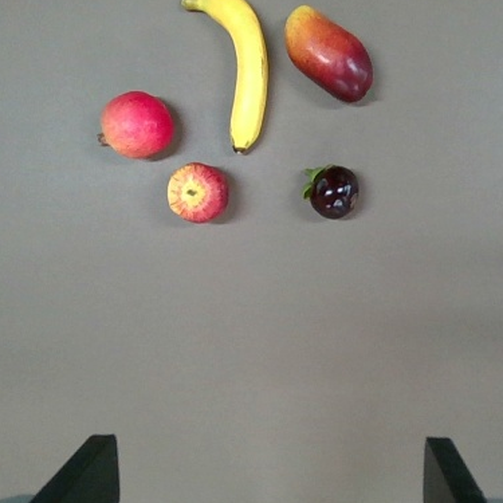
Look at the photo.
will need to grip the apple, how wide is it 6.9 centimetres.
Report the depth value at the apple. 58.7 centimetres.
